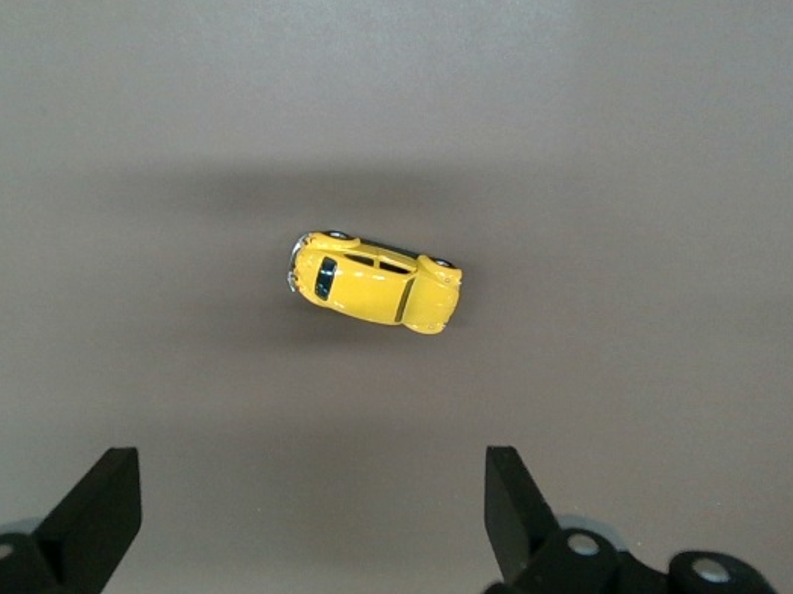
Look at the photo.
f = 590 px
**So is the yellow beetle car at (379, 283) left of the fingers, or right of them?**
Right

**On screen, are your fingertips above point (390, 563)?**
Yes

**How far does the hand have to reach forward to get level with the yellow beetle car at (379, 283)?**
18.6 centimetres

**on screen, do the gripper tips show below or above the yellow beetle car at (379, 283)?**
Below

